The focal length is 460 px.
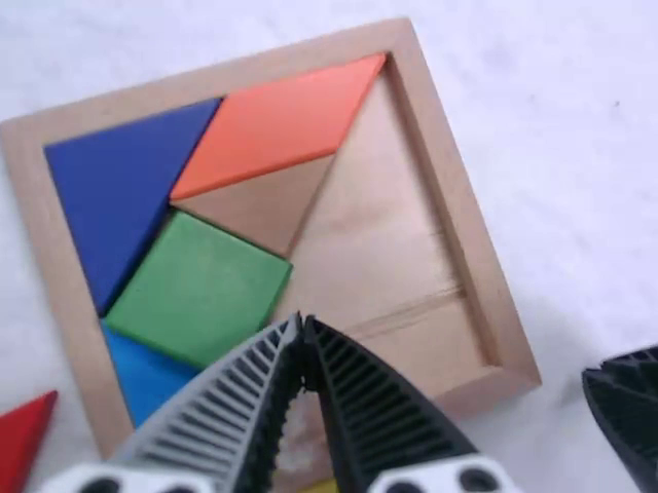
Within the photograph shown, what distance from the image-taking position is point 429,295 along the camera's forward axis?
150 mm

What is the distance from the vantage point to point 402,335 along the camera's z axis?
146 mm

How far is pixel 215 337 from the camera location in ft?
0.435

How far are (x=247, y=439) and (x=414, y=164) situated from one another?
10.2 centimetres

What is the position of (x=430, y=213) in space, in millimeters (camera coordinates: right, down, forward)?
(33, -11, 152)

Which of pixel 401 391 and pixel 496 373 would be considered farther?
pixel 496 373

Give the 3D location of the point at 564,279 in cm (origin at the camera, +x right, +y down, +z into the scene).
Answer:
(8.0, 1.1, 15.8)

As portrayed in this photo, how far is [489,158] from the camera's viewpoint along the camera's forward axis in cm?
16.0

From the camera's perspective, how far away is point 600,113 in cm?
16.7

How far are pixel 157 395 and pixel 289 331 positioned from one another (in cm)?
4.6

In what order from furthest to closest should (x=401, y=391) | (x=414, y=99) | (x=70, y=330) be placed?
(x=414, y=99), (x=70, y=330), (x=401, y=391)

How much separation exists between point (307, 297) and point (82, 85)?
0.095 metres

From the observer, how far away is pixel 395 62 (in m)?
0.156

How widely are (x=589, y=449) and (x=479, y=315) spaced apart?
57mm

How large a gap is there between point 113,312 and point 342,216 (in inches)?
2.87

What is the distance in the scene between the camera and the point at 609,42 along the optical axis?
17.1 cm

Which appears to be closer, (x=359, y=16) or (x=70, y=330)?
(x=70, y=330)

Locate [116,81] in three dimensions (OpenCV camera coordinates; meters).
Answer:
(-0.066, -0.051, 0.145)

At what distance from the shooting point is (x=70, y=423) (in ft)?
0.427

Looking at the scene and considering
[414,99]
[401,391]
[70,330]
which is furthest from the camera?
[414,99]

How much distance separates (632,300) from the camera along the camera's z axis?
0.161 meters

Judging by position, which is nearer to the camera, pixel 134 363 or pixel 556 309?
pixel 134 363

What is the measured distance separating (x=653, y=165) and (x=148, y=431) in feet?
0.600
